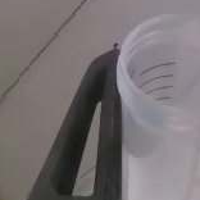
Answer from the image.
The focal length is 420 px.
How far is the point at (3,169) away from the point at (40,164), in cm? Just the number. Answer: 15
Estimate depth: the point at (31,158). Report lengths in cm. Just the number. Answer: 135
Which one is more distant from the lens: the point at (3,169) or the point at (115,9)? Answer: point at (3,169)
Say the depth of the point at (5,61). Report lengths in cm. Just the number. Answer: 134
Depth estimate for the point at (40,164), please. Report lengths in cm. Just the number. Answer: 134
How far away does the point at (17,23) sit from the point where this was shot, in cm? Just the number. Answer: 127
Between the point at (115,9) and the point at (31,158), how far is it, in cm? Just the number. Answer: 54
